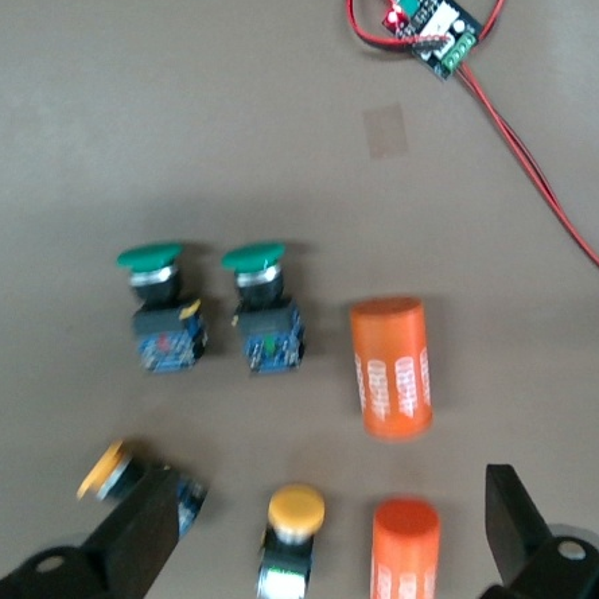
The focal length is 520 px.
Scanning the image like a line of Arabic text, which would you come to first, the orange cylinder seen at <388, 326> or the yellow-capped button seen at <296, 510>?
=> the orange cylinder
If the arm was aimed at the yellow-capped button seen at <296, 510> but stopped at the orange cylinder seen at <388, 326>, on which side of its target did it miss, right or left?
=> right
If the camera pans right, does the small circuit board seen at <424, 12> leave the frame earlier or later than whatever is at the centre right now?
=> later
